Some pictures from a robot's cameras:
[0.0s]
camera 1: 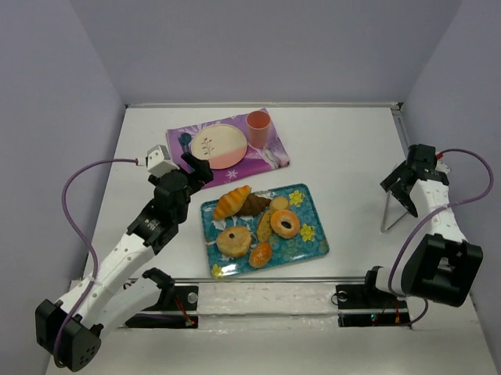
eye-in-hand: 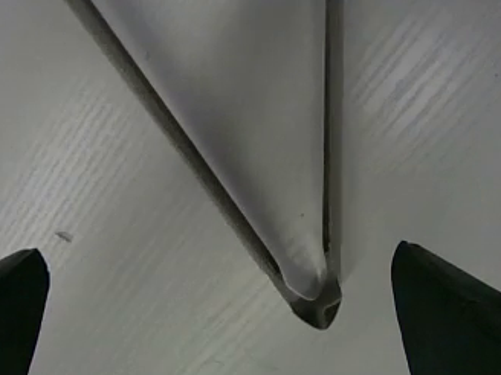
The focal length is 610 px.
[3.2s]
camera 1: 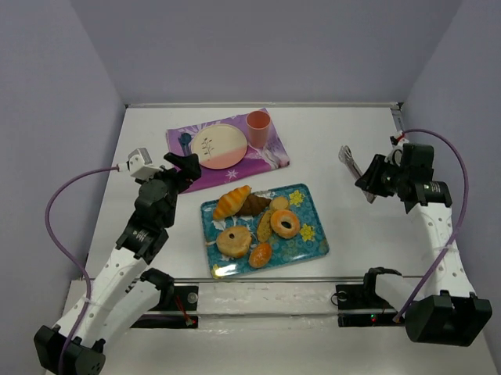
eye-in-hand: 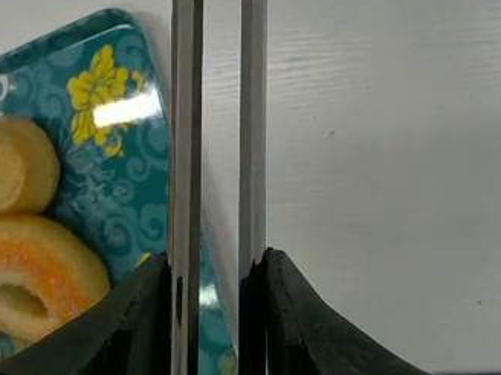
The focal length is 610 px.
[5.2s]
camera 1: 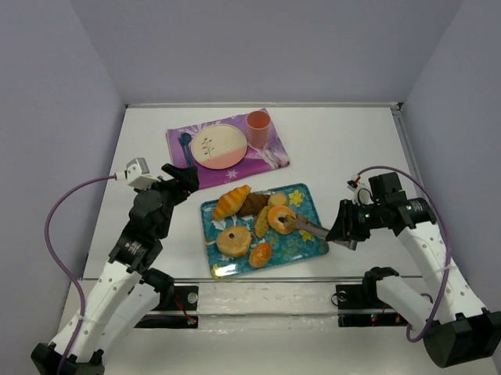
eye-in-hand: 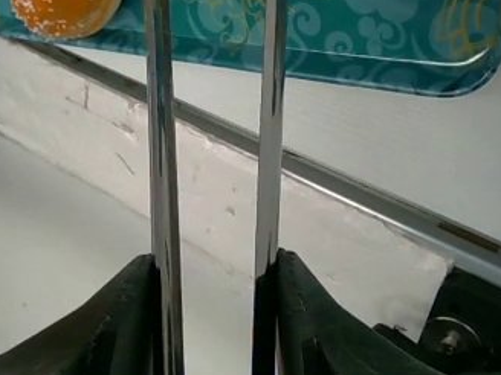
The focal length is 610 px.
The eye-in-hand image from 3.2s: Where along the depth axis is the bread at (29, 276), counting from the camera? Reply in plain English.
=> Somewhere near 34.5 cm.
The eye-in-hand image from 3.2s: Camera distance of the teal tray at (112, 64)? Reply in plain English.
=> 35.9 cm or so.
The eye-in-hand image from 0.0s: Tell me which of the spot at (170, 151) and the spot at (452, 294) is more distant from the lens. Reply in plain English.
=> The spot at (170, 151) is the farther one.
